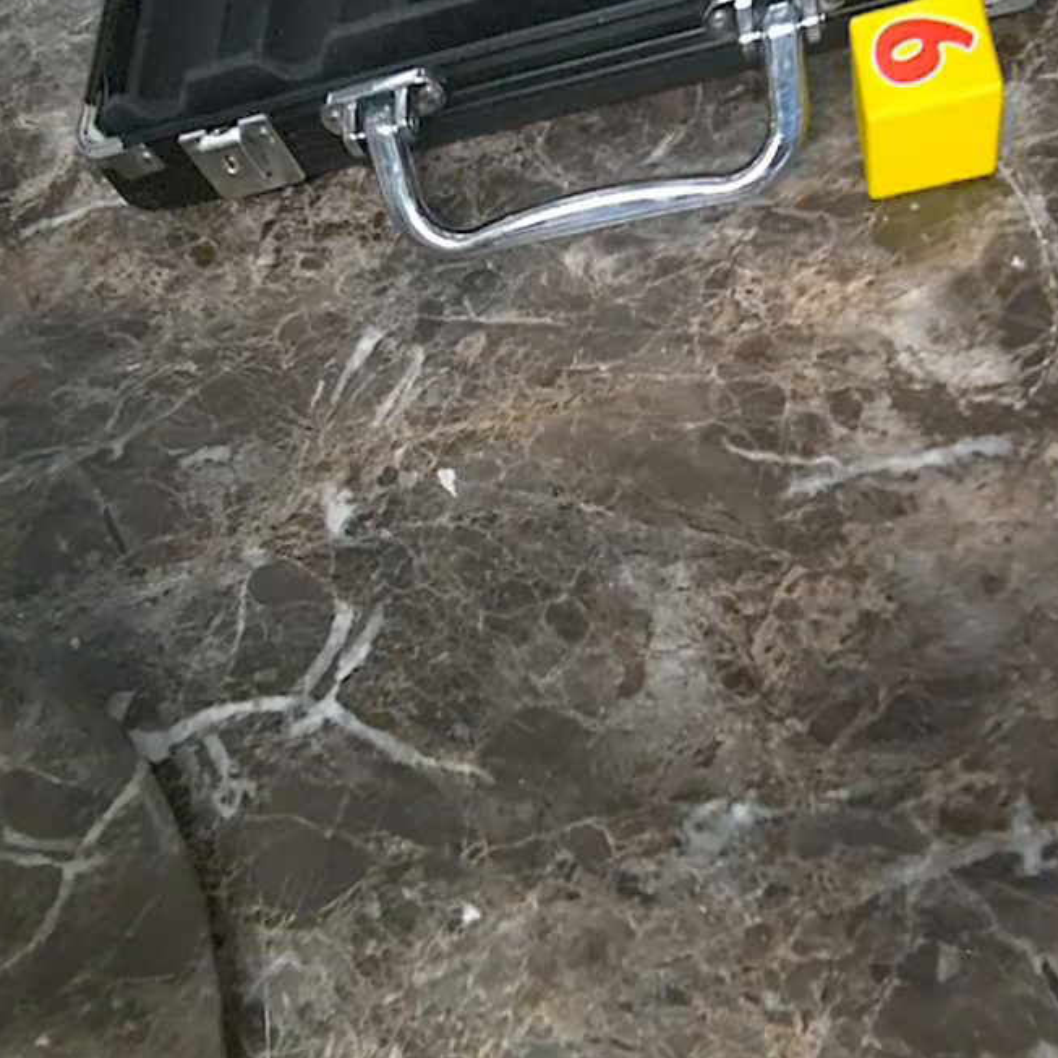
| the yellow cube seen at column 925, row 52 width, estimated | 2.9 centimeters. |
| camera-to-yellow cube seen at column 925, row 52 distance | 23.1 centimeters. |
